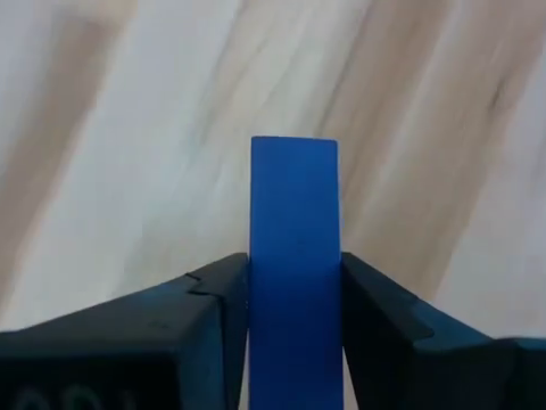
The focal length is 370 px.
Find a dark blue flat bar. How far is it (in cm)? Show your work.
Pixel: (294, 229)
Edge pixels: (249, 273), (339, 272)
Span in pixels = sqrt((339 - 249)^2 + (273 - 272)^2) = 90 px
Actual span ≈ 2.3 cm
Distance from the camera = focal length * actual span / span in pixels = 370 * 2.3 / 90 = 9.5 cm
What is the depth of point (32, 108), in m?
0.165
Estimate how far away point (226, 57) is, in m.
0.164
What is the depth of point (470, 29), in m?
0.164
